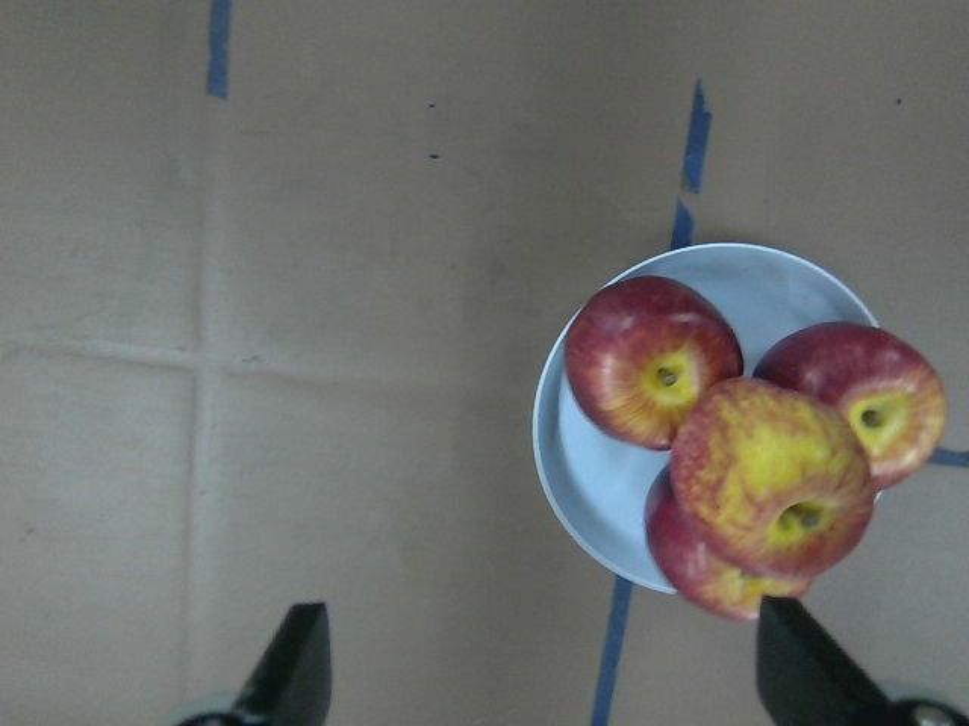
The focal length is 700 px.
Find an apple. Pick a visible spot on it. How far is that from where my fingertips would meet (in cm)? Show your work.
Where the fingertips would meet: pixel (539, 618), depth ≈ 16.0 cm
Apple: pixel (651, 344), depth ≈ 28.8 cm
Ahead = object depth - fingertip depth = 28.8 - 16.0 = 12.8 cm
Right of the fingertips ≈ 5.6 cm
Down from the fingertips ≈ -6.7 cm
Distance = √(ahead² + right² + down²) = √(12.8² + 5.6² + (-6.7)²) = 15.5 cm
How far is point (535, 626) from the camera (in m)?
0.390
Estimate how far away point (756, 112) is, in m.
0.340
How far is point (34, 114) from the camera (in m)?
0.343
